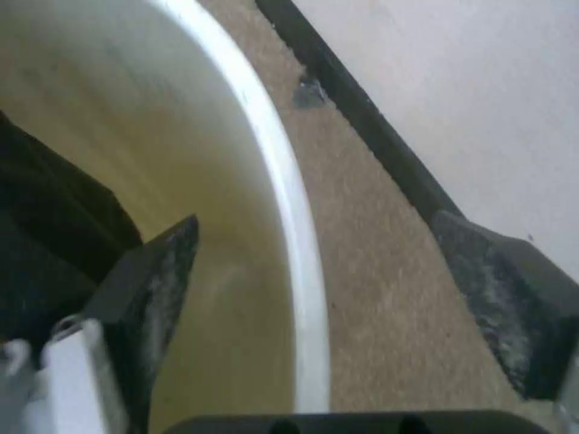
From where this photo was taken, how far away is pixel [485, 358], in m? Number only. 0.323
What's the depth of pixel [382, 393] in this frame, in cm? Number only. 32.0
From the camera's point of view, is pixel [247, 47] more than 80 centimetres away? no
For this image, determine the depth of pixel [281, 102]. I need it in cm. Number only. 41.5
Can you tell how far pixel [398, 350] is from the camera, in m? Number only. 0.328
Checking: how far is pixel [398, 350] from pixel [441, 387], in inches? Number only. 2.1
